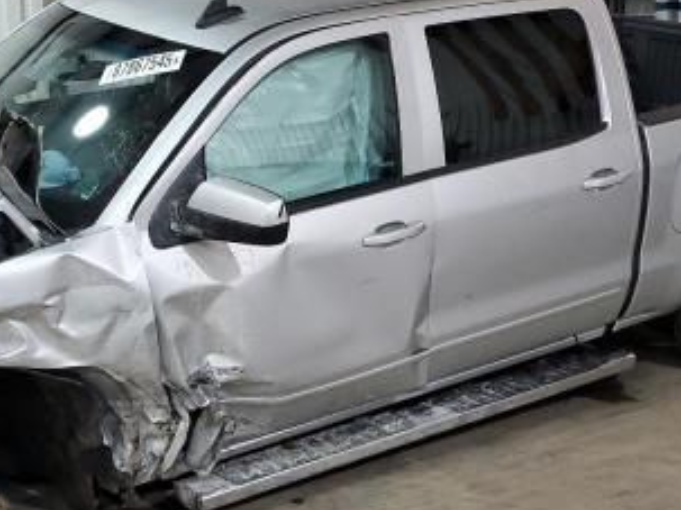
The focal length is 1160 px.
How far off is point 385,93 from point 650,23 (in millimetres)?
2866

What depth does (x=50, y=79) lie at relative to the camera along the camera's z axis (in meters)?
4.17

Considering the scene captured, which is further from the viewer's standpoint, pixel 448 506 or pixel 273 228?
pixel 448 506

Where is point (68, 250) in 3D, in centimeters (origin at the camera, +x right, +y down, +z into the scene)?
(-78, -1, 326)

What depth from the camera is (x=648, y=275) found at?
4.80 m

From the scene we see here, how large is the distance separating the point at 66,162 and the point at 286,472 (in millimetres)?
1266

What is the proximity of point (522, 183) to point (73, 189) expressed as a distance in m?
1.62

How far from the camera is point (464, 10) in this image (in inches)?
167

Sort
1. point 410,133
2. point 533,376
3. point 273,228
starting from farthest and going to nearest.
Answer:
point 533,376 → point 410,133 → point 273,228

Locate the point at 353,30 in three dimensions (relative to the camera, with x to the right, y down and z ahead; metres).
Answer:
(0.04, -0.75, 3.91)

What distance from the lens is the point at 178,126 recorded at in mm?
3560

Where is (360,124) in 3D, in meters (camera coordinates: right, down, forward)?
(0.07, -0.44, 3.95)

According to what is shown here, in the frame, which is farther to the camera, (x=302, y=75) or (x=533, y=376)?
(x=533, y=376)

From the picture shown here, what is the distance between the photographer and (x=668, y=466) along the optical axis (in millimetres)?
4439

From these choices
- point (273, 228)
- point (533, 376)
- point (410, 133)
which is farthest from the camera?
point (533, 376)

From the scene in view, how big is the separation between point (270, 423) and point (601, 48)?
1.99m

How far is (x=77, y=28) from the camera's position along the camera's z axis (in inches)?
172

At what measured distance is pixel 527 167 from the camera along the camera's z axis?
427 centimetres

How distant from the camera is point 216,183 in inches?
133

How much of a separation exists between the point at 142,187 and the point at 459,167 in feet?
3.91

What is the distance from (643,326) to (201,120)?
10.1 feet

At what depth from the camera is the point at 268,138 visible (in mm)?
3757

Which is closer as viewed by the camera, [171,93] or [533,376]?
[171,93]
